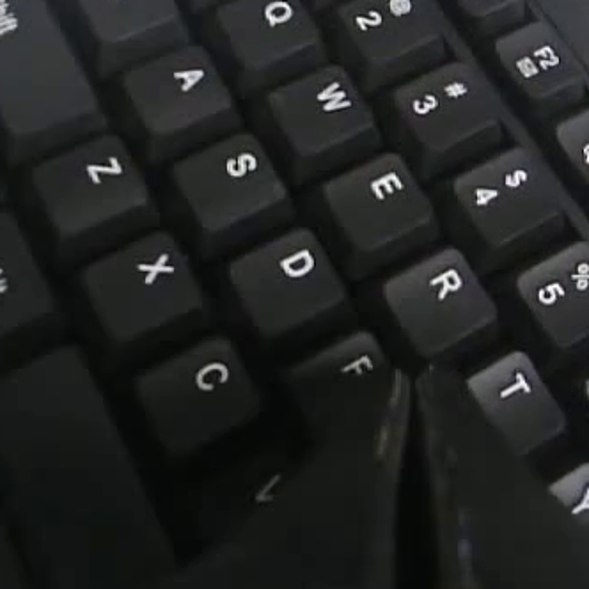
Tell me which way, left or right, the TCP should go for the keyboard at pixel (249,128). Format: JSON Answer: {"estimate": "left"}
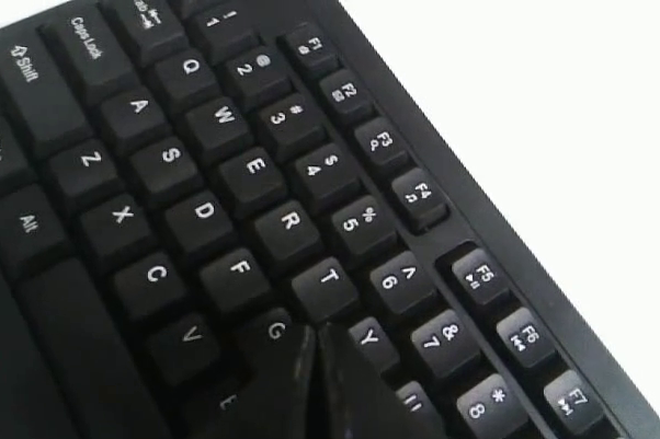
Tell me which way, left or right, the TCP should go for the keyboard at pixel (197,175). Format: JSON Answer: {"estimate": "left"}
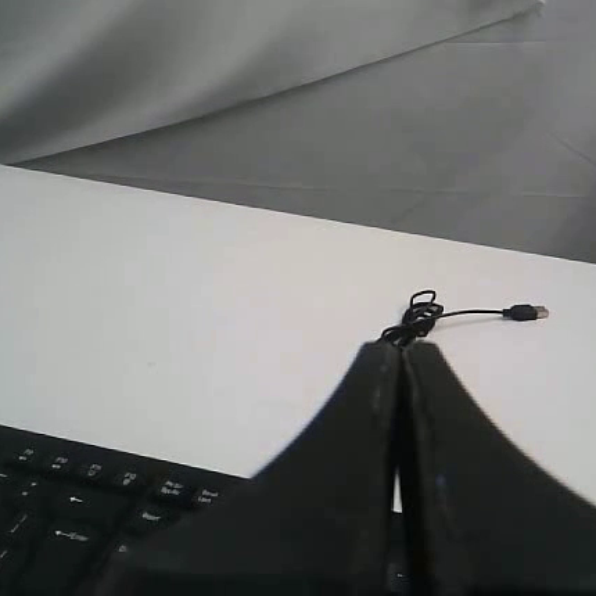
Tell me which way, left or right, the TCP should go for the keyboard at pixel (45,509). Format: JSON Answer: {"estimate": "left"}
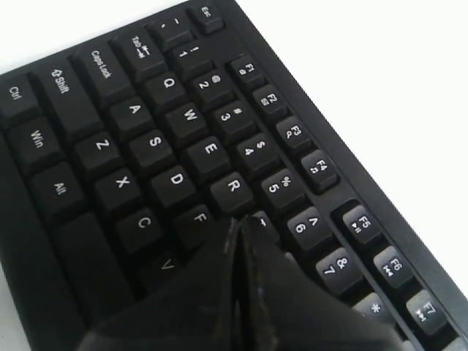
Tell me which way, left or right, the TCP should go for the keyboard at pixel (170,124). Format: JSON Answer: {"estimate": "left"}
